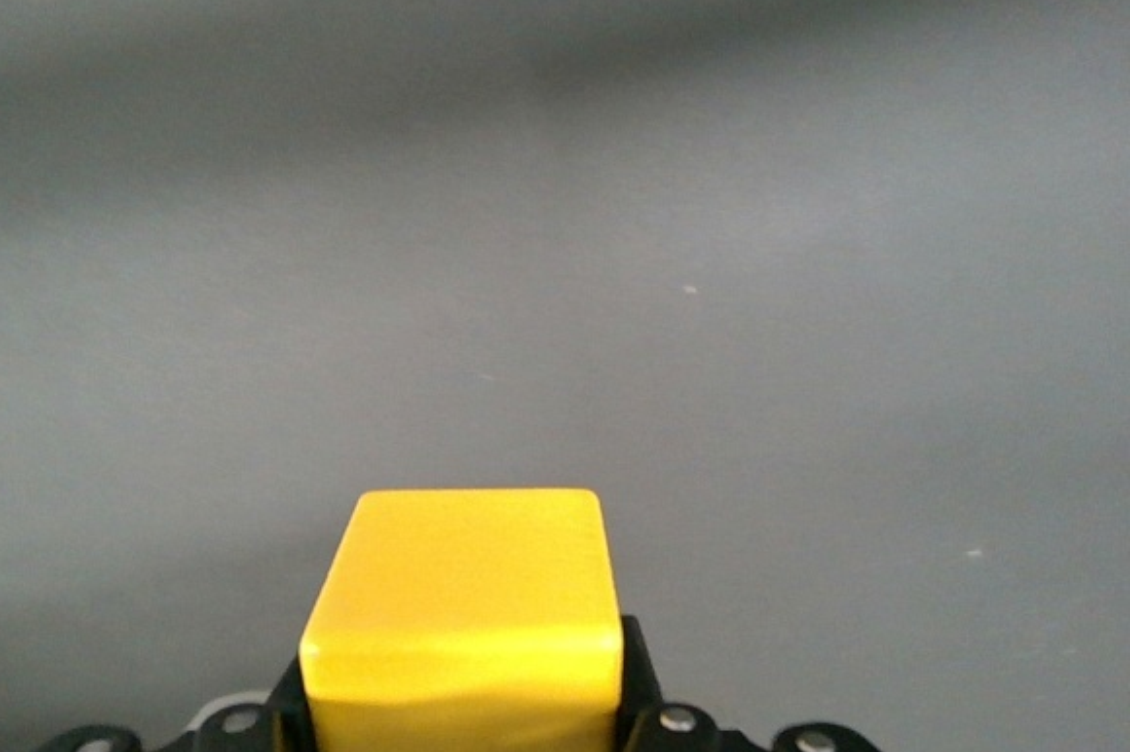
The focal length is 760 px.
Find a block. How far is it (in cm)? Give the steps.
Position in the image: (464, 676)
Endpoints: (304, 676), (622, 676)
Apparent size = 622 - 304 = 318 px
Physical size ~ 4.9 cm
Distance = focal length * physical size / apparent size = 760 * 4.9 / 318 = 11.7 cm
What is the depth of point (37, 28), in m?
0.441
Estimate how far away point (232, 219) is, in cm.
44.8
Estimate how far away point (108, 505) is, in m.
0.477
